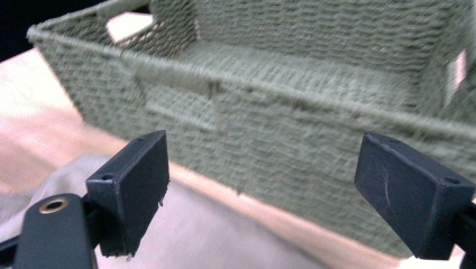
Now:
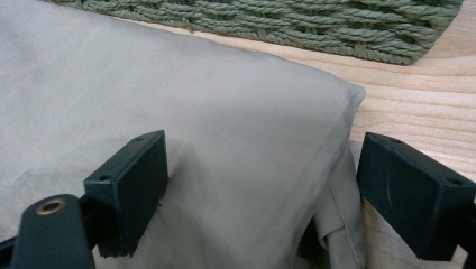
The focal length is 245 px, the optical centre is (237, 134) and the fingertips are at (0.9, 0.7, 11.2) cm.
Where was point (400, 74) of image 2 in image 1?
[392, 266]
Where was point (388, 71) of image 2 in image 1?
[383, 261]
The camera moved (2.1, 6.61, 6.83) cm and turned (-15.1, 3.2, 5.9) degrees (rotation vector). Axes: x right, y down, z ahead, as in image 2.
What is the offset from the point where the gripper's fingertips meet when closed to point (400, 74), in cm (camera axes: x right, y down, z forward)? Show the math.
Match in image 1: (392, 266)
Lens distortion: small
Without the rotation = (392, 266) rotated by (15.1, -3.2, -5.9) degrees = (369, 175)
Disparity in y = 175 - 74 = 101 px
Pixels from centre = 175 - 134 = 41 px
Depth = (focal length × move down - pixels from centre × move ahead) / disparity = (245 × 6.61 - 41 × 6.83) / 101 = (1619.45 - 280.03) / 101 = 1339.42 / 101 = 13.3 cm
Right of the camera = (x - centre x) × depth / focal length = (400 - 237) × 13.3 / 245 = 8.8 cm
Down from the camera = (y - centre y) × depth / focal length = (74 - 134) × 13.3 / 245 = -3.3 cm
Offset = (right, down, depth) - fingertips = (8.8, -3.3, 13.3) - (0.9, 0.7, 11.2) = (7.9, -4.0, 2.1) cm
Would closing now pinch that exact spot? no
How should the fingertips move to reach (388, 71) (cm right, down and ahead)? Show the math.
Match in image 1: (383, 261)
Lens distortion: small
Without the rotation = (383, 261) rotated by (15.1, -3.2, -5.9) degrees = (362, 172)
Disparity in y = 172 - 71 = 101 px
Pixels from centre = 172 - 134 = 38 px
Depth = (focal length × move down - pixels from centre × move ahead) / disparity = (245 × 6.61 - 38 × 6.83) / 101 = (1619.45 - 259.54) / 101 = 1359.91 / 101 = 13.5 cm
Right of the camera = (x - centre x) × depth / focal length = (388 - 237) × 13.5 / 245 = 8.3 cm
Down from the camera = (y - centre y) × depth / focal length = (71 - 134) × 13.5 / 245 = -3.5 cm
Offset = (right, down, depth) - fingertips = (8.3, -3.5, 13.5) - (0.9, 0.7, 11.2) = (7.4, -4.2, 2.3) cm
Would closing now pinch that exact spot? no
